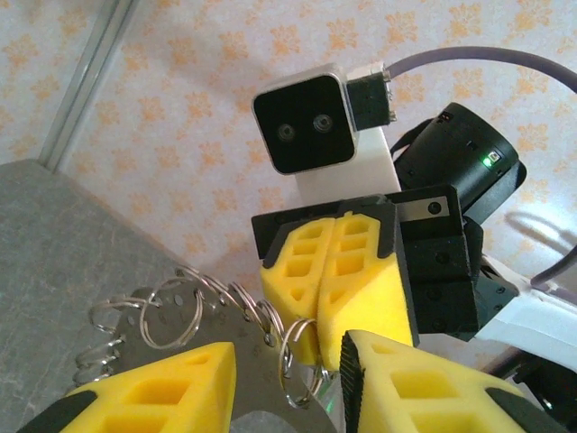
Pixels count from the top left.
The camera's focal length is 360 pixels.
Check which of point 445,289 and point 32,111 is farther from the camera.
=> point 32,111
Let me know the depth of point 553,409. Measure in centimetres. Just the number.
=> 39
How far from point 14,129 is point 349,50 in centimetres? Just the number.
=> 59
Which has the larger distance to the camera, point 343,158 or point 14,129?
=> point 14,129
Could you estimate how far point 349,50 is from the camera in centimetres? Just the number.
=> 59
